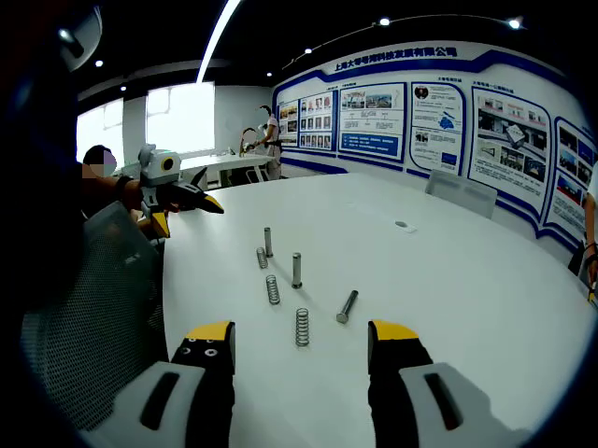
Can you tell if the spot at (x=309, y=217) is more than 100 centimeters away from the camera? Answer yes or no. no
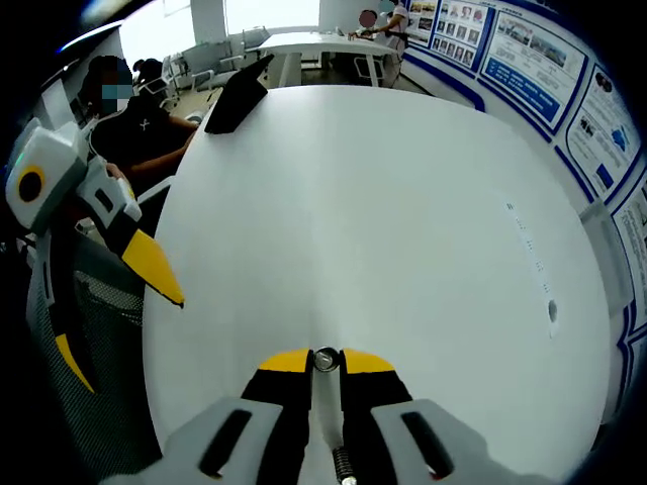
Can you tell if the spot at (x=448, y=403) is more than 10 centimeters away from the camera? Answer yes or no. yes
